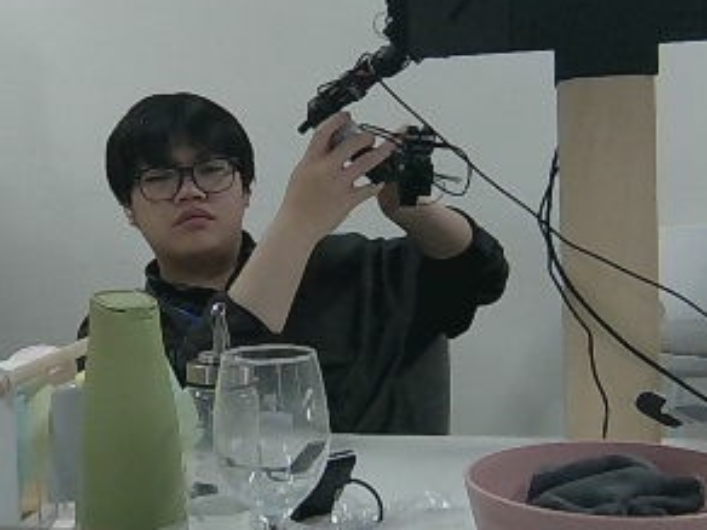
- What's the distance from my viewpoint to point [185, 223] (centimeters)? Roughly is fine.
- 141 centimeters.
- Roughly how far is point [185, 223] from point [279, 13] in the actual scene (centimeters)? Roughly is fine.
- Roughly 124 centimeters in a straight line.
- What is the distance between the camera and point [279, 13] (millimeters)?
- Somewhere near 2535 millimeters.
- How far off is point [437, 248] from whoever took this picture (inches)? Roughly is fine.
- Looks like 57 inches.
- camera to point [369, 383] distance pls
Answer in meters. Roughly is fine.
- Depth: 1.46 meters.
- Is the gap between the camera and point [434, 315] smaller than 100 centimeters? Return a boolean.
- False
